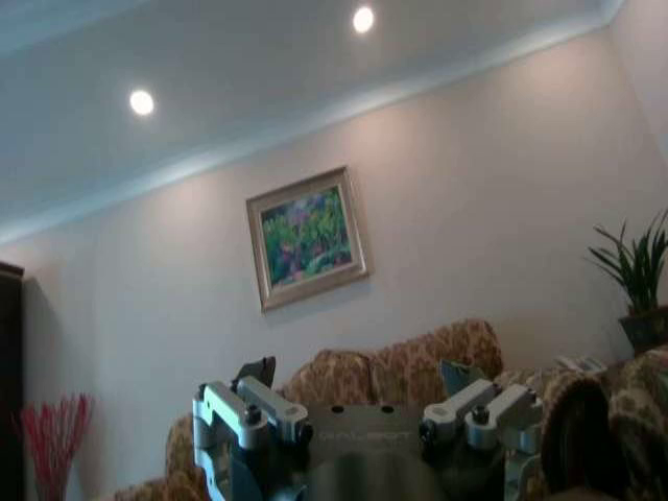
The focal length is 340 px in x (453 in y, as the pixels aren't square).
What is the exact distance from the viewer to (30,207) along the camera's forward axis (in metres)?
2.617

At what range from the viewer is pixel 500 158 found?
2.462 metres

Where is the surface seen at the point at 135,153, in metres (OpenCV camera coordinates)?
(-1.509, -0.568, 2.517)

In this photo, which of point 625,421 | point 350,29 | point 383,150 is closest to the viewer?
point 625,421

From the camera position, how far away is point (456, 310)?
7.471 ft

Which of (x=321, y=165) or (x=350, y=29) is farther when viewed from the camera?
(x=321, y=165)

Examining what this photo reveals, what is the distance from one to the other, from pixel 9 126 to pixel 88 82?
56.1 centimetres

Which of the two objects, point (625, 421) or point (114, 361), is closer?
point (625, 421)

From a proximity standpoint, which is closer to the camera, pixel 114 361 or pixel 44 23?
pixel 44 23

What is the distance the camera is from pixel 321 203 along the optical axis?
248.3 cm

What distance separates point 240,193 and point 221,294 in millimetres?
589

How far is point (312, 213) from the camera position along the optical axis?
8.130ft

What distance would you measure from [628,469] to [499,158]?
1665mm

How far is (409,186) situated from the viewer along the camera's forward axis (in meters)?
2.476

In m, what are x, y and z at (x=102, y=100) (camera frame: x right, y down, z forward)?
(-1.465, -0.724, 2.102)

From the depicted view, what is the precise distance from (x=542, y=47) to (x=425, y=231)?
1.471 m

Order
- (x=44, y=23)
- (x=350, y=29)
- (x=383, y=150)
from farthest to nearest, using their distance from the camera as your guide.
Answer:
(x=383, y=150) > (x=350, y=29) > (x=44, y=23)

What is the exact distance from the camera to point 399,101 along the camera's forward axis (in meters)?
2.621

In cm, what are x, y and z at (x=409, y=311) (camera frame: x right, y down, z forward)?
(49.1, 28.5, 230.3)

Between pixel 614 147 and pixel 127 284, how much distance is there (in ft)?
11.840

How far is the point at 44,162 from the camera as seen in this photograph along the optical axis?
2.345m

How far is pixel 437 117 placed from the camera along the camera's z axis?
2567 millimetres

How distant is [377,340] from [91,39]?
2100 millimetres
